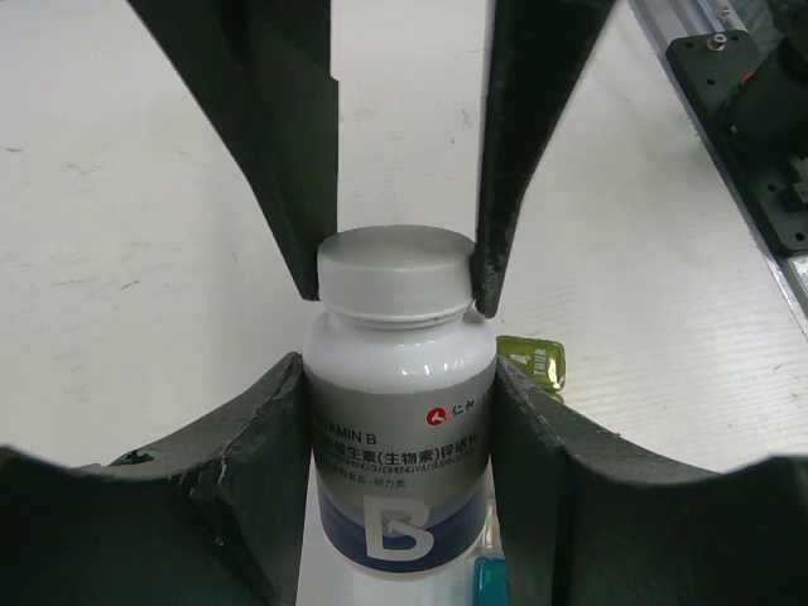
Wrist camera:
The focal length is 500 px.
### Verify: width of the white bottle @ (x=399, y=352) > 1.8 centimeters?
yep

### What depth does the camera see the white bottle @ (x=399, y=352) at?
Roughly 0.11 meters from the viewpoint.

